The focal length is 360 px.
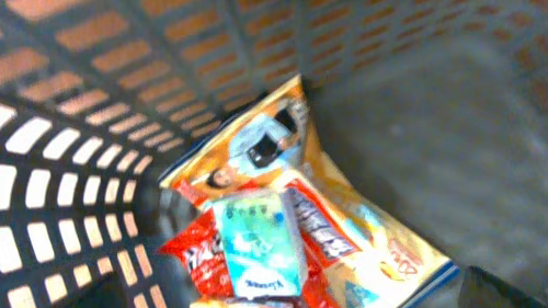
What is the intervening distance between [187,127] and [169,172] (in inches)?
1.64

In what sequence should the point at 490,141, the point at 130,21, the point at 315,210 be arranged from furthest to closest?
1. the point at 490,141
2. the point at 315,210
3. the point at 130,21

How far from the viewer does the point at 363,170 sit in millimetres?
318

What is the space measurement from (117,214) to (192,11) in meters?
0.187

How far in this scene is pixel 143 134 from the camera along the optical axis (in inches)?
10.31

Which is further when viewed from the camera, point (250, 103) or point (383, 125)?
point (383, 125)

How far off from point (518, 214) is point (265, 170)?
9.12 inches

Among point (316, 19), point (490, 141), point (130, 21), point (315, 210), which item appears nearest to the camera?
point (130, 21)

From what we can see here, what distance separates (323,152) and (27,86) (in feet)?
0.669

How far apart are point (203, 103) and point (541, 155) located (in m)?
0.297

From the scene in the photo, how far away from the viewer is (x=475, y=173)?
30.8 cm

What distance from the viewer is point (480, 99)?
1.034 ft

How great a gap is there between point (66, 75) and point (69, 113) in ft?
0.113

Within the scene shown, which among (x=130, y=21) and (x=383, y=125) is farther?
(x=383, y=125)

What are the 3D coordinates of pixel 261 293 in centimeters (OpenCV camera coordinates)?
(-0.9, 10.0, 25.4)

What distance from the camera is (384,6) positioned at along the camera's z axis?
225 mm

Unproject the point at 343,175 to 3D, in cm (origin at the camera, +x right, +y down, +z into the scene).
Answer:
(5.8, 1.8, 29.4)

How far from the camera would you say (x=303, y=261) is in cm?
25.4

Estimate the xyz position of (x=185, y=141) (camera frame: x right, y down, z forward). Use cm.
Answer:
(-7.4, -1.0, 30.6)

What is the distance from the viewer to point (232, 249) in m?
0.258

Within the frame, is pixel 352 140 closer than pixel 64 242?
No

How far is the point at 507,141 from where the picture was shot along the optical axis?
1.011 ft

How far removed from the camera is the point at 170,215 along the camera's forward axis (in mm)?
322
